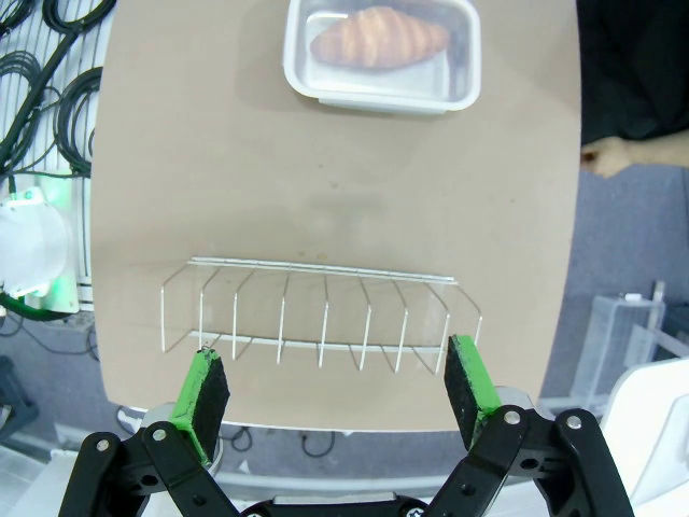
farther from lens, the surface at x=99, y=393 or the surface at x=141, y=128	The surface at x=99, y=393
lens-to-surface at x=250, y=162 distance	0.410 m
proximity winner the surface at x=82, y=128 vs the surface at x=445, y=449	The surface at x=82, y=128
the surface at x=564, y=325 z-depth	1.422 m
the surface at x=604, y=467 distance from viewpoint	0.067 m
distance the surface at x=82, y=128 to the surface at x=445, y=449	1.674 m
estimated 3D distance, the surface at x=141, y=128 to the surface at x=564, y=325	1.576 m
